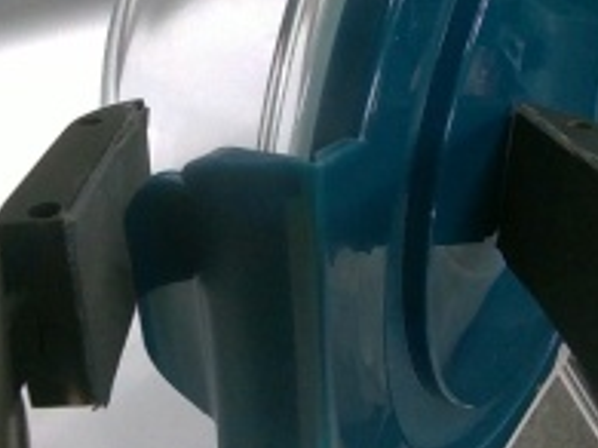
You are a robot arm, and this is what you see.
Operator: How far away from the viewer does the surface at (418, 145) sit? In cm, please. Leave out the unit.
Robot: 9.2
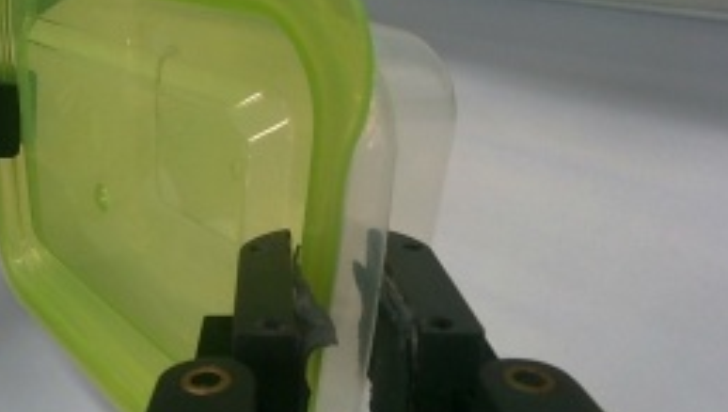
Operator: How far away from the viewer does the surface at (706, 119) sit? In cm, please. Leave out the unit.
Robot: 22.9
